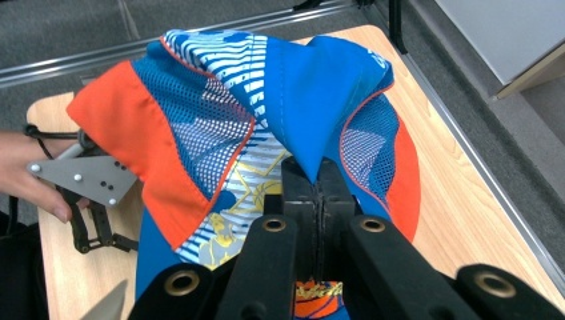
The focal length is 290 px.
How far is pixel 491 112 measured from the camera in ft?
4.21

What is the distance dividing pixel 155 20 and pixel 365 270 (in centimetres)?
150.8

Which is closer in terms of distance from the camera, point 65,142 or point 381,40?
point 65,142

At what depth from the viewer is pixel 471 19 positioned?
129.6 centimetres

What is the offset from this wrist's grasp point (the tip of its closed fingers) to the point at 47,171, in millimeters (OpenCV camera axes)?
(-197, 3, 118)

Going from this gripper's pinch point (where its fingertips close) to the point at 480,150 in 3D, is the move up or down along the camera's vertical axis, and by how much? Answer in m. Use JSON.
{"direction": "up", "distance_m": 0.047}

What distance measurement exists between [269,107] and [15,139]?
1.054 ft

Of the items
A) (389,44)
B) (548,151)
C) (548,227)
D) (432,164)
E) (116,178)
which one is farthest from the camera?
(548,151)

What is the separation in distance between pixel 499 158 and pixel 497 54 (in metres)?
0.45

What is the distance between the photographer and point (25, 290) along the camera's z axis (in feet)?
1.36

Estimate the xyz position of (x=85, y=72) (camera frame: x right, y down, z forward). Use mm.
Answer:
(-797, -354, 1169)

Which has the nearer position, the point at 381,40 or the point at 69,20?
the point at 381,40

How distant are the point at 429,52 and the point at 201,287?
63.73 inches

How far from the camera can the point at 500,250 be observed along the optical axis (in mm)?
405

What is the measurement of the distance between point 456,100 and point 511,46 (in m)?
0.28

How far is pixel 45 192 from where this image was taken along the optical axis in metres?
0.28

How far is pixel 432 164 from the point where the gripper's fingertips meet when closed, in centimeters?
40.4

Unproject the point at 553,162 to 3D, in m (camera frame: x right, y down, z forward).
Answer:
(1.143, 0.010, 1.210)

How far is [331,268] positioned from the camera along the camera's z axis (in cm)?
8.2

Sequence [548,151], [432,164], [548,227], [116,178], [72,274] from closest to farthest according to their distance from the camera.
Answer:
[116,178], [72,274], [432,164], [548,227], [548,151]

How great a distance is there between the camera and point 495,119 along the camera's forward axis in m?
1.27

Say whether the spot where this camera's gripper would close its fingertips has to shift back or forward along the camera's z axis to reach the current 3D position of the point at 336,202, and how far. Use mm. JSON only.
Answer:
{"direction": "back", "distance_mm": 33}

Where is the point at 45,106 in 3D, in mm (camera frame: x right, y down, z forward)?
(-341, -77, 415)

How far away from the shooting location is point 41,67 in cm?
112.0

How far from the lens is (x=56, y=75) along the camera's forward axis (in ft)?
3.76

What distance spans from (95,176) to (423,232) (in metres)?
0.40

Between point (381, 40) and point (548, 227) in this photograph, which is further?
point (548, 227)
